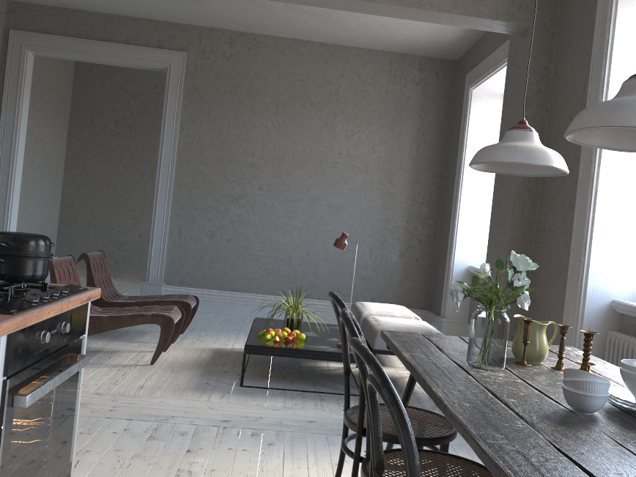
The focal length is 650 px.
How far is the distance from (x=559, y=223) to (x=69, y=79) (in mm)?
7844

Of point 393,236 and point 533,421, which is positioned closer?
point 533,421

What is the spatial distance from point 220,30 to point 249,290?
303 centimetres

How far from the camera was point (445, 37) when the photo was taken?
686cm

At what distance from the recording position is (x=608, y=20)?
3782 millimetres

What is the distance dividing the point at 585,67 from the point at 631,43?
15.2 inches

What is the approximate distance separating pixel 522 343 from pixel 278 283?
5391mm

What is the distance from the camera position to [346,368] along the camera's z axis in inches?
103

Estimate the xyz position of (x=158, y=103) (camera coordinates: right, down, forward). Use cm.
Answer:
(-238, -202, 984)

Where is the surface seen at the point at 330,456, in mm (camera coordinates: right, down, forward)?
(66, 1103, 3300)

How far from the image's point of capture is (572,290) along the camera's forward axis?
3.90 metres

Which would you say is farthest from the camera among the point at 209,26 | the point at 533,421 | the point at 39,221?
the point at 39,221

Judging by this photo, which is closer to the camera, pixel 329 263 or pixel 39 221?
pixel 329 263

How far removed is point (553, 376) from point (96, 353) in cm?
386

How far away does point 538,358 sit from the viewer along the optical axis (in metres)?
2.38

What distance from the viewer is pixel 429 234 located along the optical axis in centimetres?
771

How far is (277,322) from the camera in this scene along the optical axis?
18.4 feet

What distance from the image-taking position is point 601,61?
381 cm

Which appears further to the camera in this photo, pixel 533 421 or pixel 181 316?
pixel 181 316

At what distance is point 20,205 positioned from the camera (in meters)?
8.41

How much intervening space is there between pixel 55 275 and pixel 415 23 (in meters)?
4.15

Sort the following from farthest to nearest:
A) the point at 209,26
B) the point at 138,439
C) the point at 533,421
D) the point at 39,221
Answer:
the point at 39,221
the point at 209,26
the point at 138,439
the point at 533,421

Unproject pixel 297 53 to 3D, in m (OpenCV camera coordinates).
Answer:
(-0.23, -2.16, 7.59)
